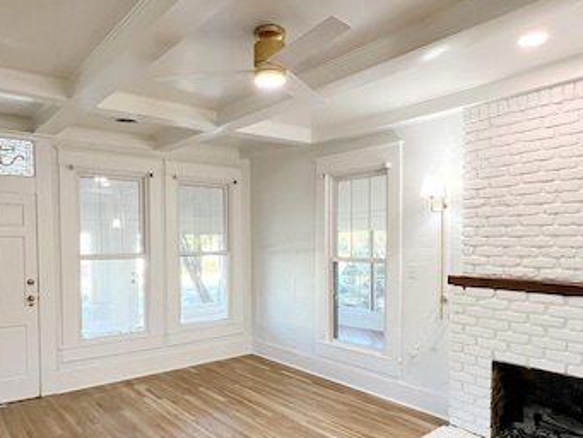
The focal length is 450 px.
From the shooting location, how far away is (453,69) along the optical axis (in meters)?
3.20

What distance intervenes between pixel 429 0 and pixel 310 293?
3438 mm

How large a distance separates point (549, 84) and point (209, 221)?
3836 mm

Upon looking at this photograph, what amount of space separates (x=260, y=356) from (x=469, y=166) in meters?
3.49

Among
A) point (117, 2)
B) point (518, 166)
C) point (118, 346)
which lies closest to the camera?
point (117, 2)

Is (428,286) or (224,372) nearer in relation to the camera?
(428,286)

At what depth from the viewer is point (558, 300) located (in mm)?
3068

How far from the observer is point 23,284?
414 cm

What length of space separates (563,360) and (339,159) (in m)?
2.71

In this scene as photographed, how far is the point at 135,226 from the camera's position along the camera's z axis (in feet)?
16.6

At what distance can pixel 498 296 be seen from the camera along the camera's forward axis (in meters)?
3.37

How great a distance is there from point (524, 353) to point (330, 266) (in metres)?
2.18

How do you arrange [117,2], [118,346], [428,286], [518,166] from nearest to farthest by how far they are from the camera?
[117,2]
[518,166]
[428,286]
[118,346]

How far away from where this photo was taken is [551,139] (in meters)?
3.24

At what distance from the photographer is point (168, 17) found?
2.06 m

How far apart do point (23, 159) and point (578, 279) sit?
471cm

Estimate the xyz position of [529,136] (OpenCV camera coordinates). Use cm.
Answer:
(166, -56, 335)

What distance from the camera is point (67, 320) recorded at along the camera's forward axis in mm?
4400

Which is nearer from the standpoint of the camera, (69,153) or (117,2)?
(117,2)

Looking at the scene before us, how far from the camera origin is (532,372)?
335 centimetres

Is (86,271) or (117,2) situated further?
(86,271)

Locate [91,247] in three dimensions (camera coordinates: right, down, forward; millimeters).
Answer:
(-2143, 323, 4694)

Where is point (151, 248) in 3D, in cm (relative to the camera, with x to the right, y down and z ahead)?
(-161, 37, 504)
